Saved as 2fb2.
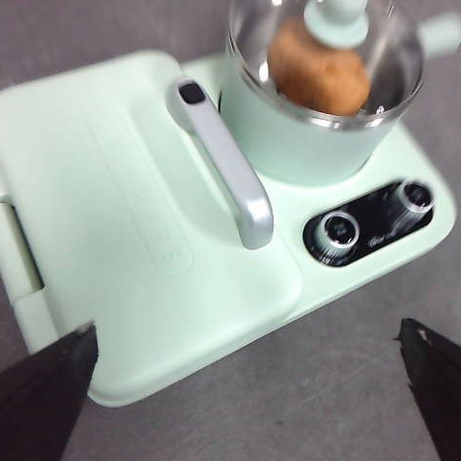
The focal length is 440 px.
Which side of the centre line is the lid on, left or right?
right
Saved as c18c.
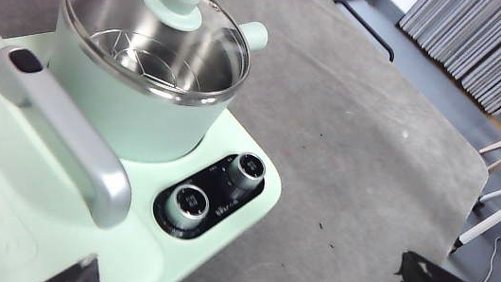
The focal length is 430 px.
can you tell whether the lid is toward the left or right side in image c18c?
left
